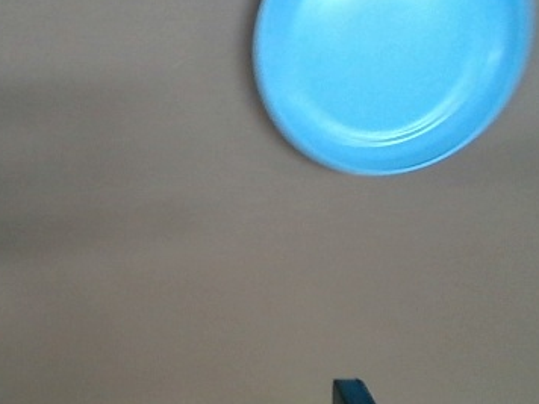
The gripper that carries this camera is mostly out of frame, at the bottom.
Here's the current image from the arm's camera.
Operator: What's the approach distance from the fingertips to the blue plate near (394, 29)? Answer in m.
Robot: about 0.285 metres
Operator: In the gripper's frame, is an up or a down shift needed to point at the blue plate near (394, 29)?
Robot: up
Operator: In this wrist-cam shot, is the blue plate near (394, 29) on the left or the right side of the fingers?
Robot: right
